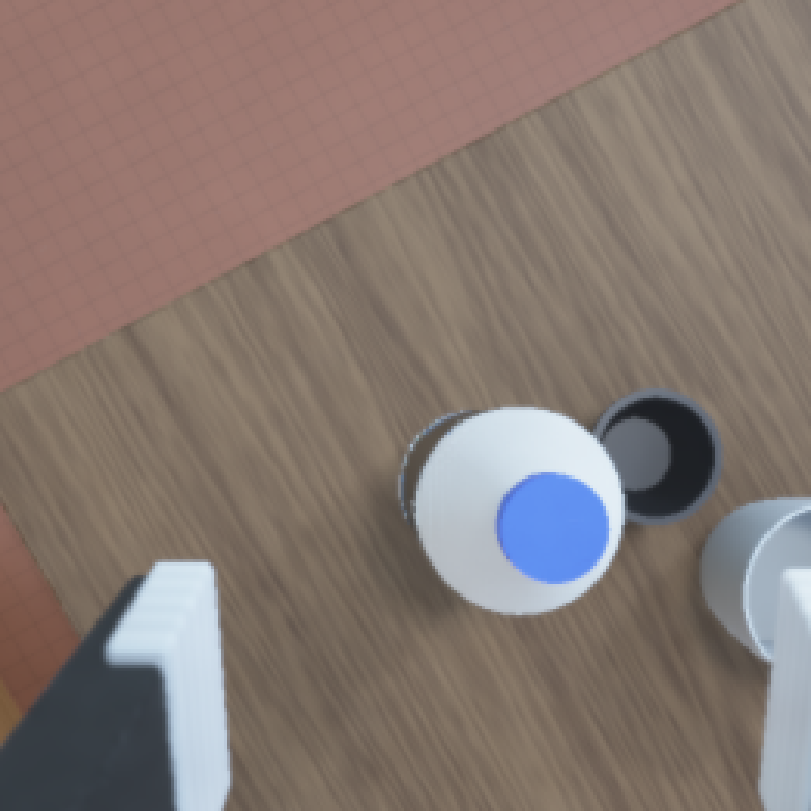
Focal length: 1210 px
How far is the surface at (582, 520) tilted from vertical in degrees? approx. 90 degrees
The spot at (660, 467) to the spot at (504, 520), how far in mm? approx. 224 millimeters
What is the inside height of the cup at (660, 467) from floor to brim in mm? approx. 36 millimeters
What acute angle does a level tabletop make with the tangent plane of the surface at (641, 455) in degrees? approx. 0 degrees
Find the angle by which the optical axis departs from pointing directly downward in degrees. approx. 3 degrees
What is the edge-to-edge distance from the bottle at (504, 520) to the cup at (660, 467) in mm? approx. 11 millimeters
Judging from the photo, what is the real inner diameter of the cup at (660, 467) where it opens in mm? approx. 50 millimeters
